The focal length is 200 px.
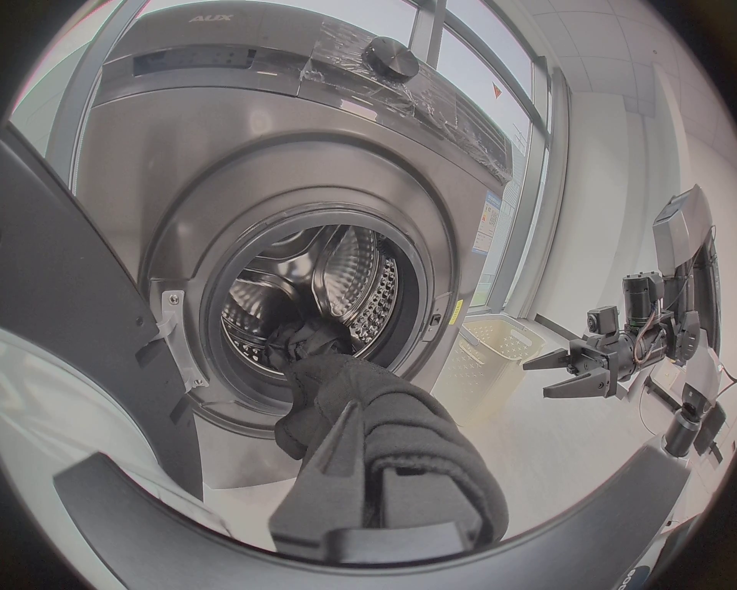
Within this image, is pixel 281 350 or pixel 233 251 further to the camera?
pixel 281 350

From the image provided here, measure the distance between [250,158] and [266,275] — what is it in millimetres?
358

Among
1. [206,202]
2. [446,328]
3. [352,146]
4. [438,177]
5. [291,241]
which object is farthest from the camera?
[291,241]

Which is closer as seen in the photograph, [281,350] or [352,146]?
[352,146]

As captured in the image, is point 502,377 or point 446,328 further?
point 502,377

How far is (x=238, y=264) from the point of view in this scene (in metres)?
0.163

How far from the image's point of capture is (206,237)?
0.143m

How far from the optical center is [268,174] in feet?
0.481

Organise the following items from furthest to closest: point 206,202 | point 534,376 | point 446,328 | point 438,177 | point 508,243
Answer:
1. point 508,243
2. point 534,376
3. point 446,328
4. point 438,177
5. point 206,202

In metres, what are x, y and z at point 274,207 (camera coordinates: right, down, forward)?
(-0.084, -0.078, 0.163)

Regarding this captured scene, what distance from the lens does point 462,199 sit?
25.6cm

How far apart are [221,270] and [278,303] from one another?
1.129 feet

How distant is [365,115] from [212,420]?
16.51 inches

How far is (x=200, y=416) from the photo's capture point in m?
0.197

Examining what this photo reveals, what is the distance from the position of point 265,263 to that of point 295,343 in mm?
202

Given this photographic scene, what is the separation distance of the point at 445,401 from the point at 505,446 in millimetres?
300

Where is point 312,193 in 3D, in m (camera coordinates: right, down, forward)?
(-0.052, -0.096, 0.174)

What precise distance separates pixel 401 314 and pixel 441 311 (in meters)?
0.075

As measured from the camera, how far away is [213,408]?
0.211 meters

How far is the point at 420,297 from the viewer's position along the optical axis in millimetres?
304

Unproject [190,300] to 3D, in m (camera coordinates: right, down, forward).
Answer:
(-0.171, 0.007, 0.154)

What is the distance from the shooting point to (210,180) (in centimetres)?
12.4

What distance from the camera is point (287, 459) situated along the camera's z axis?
0.322 metres
